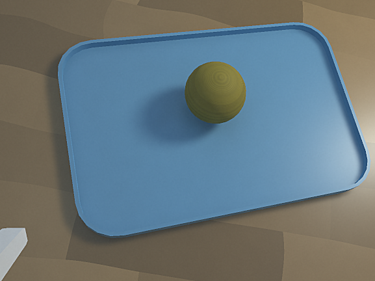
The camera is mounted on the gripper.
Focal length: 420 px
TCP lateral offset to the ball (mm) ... 11 left
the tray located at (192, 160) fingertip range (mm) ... 285
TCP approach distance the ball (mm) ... 260
